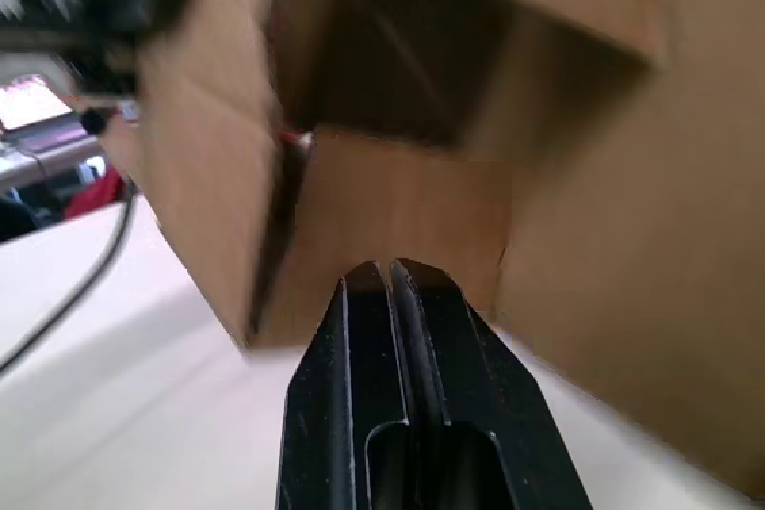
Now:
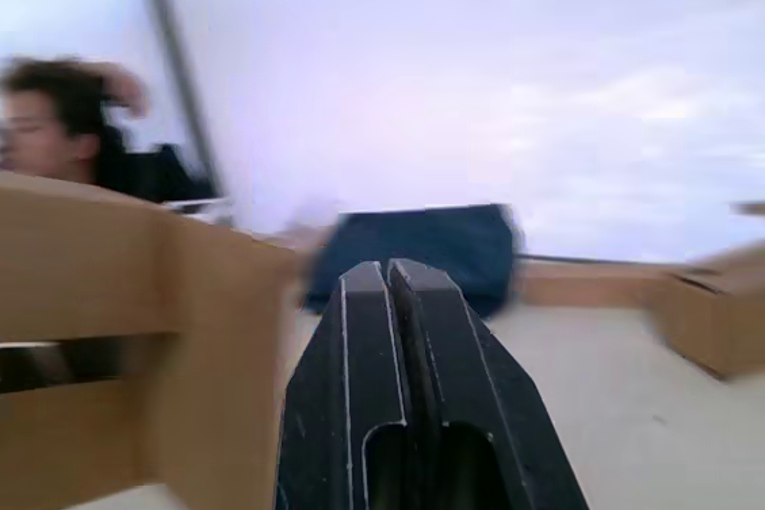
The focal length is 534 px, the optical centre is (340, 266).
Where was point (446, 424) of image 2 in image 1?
on the gripper
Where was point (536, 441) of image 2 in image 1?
on the gripper
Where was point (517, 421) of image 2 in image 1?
on the gripper
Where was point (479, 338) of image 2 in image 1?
on the gripper
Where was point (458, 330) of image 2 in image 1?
on the gripper
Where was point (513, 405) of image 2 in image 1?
on the gripper
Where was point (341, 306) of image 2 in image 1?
on the gripper
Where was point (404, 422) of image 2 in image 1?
on the gripper
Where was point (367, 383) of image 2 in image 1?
on the gripper
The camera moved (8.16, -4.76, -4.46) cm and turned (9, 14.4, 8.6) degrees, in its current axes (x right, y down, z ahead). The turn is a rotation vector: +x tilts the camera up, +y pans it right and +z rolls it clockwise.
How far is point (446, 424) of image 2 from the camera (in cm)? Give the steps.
Match in image 1: it moves with the camera, so can't triangulate
Depth ≈ 6.0 cm
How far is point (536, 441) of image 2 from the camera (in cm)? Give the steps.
Match in image 1: it moves with the camera, so can't triangulate
Depth ≈ 6.0 cm
